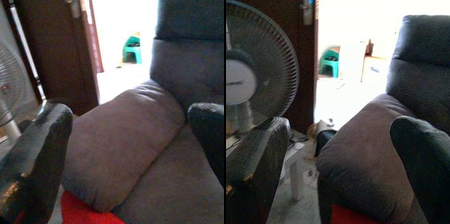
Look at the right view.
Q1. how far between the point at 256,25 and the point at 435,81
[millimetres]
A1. 742 mm

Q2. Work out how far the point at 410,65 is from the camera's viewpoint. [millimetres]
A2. 882 mm

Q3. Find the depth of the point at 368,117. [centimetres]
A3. 69.1 cm

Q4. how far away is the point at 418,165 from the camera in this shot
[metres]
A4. 0.079 m

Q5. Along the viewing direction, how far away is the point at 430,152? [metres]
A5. 0.070 m

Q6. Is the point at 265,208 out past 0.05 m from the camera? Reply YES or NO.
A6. YES

